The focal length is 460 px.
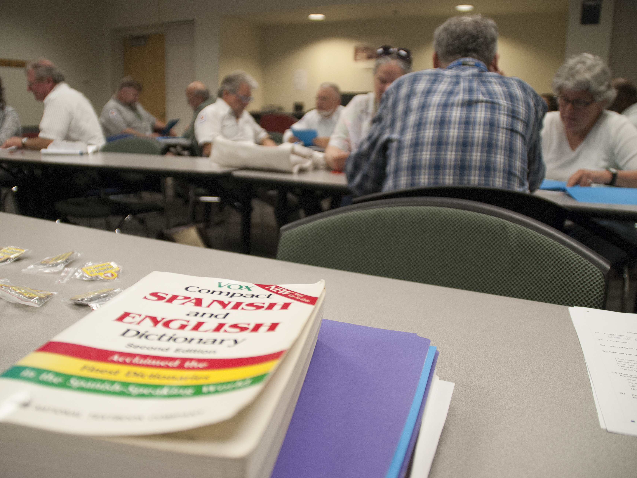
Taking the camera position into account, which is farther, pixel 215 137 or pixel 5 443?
pixel 215 137

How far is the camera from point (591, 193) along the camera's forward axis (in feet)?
6.12

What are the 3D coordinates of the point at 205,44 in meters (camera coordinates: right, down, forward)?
(-2.09, -3.58, 8.37)

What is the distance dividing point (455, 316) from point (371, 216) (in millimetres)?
305

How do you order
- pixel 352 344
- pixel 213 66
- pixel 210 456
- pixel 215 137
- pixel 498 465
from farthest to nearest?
pixel 213 66, pixel 215 137, pixel 352 344, pixel 498 465, pixel 210 456

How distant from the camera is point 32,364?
0.92 feet

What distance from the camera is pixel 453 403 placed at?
410 mm

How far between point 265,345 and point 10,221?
0.93m

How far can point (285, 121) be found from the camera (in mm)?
6472

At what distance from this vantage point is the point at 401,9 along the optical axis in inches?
296

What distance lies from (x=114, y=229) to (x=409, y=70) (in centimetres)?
273

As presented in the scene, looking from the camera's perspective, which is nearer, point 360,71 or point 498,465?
point 498,465

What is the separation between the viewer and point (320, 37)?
28.9 feet

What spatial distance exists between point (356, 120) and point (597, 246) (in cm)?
174

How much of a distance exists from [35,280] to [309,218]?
1.54 ft

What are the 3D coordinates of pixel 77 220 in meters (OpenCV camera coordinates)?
(-2.11, -0.16, 3.96)

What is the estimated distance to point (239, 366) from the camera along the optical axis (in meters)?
0.28

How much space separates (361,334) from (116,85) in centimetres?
1065

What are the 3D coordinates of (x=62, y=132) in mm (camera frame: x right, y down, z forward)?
(-1992, -828, 3509)

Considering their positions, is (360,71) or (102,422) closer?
(102,422)

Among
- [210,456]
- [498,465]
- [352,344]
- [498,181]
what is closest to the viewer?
[210,456]

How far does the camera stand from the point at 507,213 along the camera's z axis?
76 centimetres

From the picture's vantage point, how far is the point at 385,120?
1.72m
